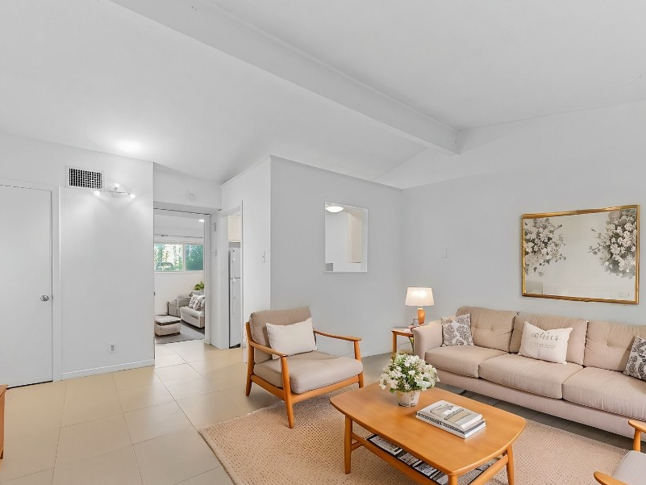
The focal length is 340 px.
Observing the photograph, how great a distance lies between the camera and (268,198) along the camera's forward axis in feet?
13.4

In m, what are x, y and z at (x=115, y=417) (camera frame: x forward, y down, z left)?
(2.89, 1.56, 1.83)

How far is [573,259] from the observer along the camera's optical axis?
3.56 meters

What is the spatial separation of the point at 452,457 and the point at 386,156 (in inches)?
155

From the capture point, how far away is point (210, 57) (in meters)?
2.77

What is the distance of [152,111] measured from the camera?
346cm

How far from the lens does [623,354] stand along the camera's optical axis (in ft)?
9.62

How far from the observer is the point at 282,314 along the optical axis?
368cm

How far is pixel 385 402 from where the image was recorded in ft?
7.71

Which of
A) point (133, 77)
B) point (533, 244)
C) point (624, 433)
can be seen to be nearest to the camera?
point (624, 433)

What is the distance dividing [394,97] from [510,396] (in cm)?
297

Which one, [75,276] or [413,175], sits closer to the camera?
[75,276]

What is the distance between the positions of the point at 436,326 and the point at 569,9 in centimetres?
289

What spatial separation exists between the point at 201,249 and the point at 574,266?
26.4ft

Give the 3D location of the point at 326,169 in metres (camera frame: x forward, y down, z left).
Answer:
(4.63, -0.95, -0.04)

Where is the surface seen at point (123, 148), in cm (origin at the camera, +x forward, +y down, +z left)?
(414, -109, 237)

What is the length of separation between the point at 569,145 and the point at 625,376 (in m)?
2.27

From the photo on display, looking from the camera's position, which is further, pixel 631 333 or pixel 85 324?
pixel 85 324

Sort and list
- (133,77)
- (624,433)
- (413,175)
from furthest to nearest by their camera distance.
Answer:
(413,175), (133,77), (624,433)

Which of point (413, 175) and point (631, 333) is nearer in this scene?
point (631, 333)

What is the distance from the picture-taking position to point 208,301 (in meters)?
5.60

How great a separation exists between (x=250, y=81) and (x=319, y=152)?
4.50 ft

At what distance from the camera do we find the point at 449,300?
4.53 meters
